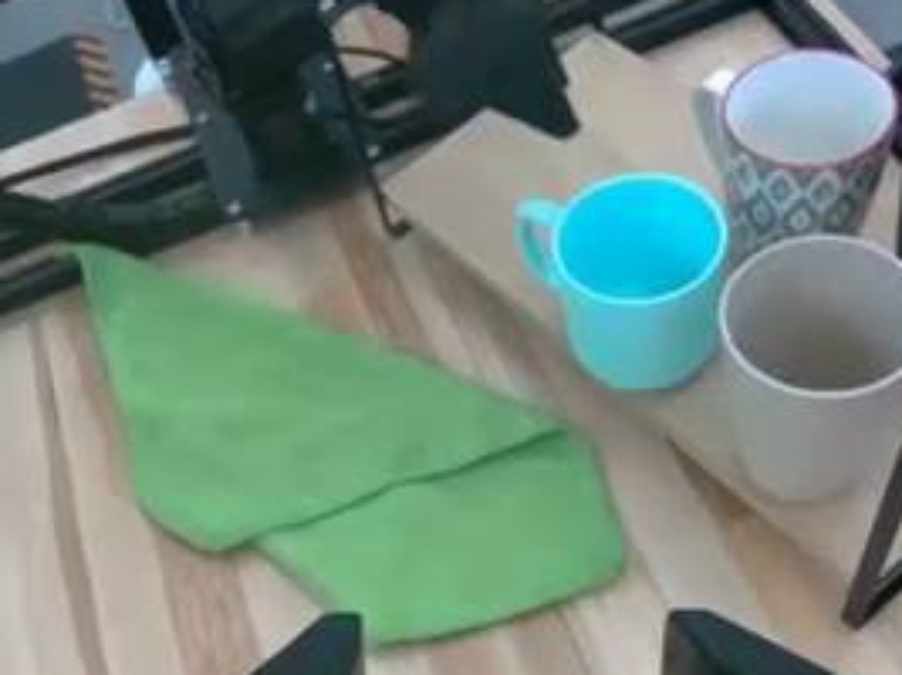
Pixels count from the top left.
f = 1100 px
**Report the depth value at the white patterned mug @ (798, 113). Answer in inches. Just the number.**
22.1

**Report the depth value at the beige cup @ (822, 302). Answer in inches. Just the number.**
19.8

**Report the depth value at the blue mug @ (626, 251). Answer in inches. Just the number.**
23.0

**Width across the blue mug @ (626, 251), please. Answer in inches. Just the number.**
3.5

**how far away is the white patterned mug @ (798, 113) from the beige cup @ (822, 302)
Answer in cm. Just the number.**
12.1

